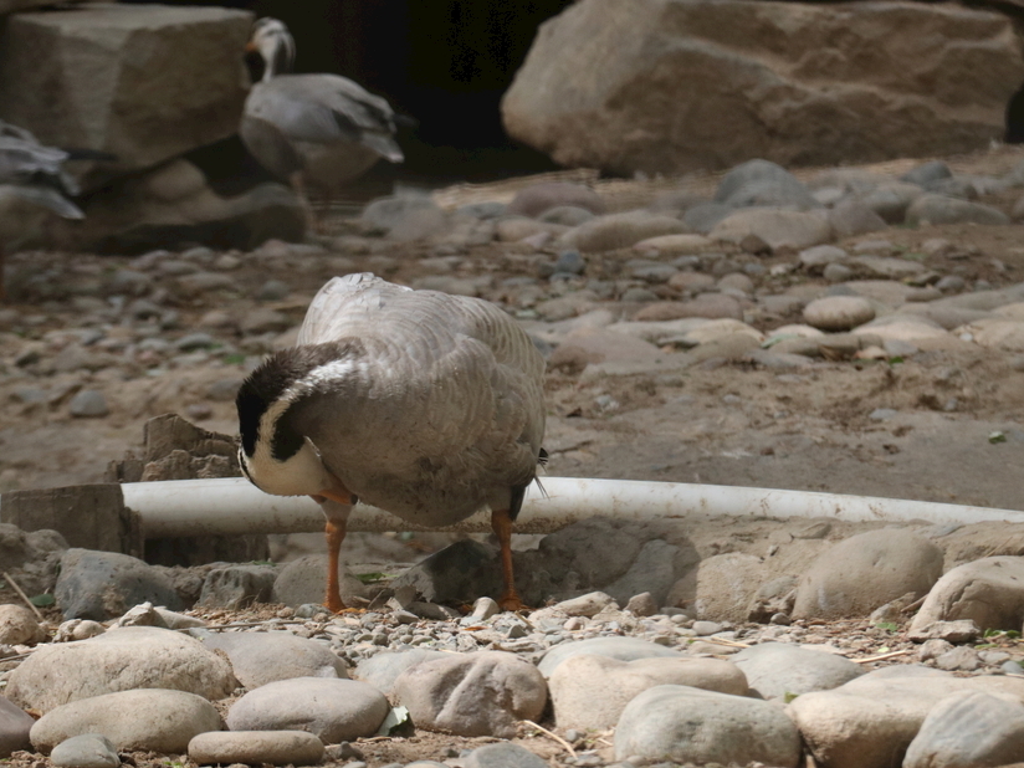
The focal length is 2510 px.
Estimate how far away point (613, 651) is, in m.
6.219
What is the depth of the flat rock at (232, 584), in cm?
811.7
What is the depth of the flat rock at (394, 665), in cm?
628.5
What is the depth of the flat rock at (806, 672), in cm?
580.1
